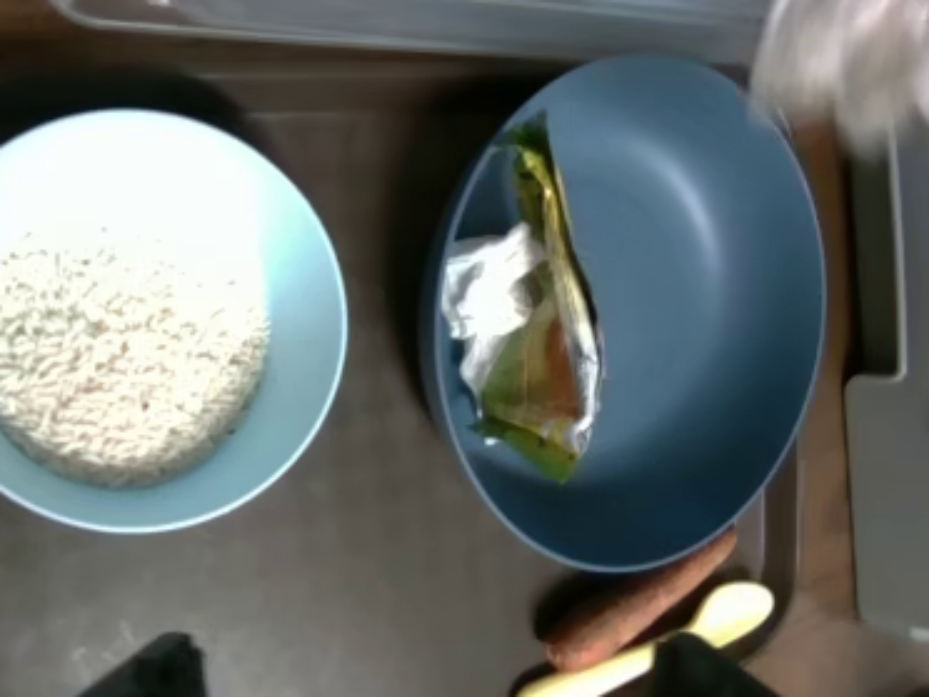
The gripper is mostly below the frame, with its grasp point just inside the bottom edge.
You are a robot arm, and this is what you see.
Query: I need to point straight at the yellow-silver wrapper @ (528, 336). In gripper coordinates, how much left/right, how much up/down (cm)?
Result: It's 4 cm to the right and 5 cm down.
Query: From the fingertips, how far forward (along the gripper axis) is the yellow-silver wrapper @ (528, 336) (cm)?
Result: Close to 22 cm.
